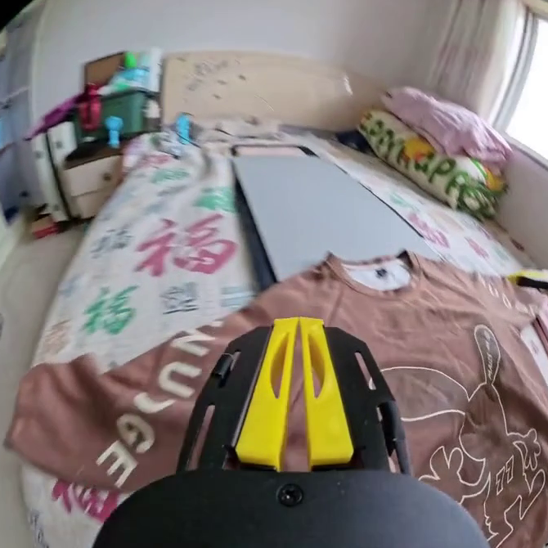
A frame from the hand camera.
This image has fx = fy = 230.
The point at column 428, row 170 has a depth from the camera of 1134 millimetres.
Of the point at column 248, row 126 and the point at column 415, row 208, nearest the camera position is the point at column 415, row 208.
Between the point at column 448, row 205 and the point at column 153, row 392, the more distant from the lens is the point at column 448, row 205.
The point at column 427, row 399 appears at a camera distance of 268 millimetres.
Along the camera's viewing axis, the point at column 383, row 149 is 1473 millimetres out.
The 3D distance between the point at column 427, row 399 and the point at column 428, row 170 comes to 1384 millimetres.
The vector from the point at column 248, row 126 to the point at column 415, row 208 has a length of 1256 millimetres.
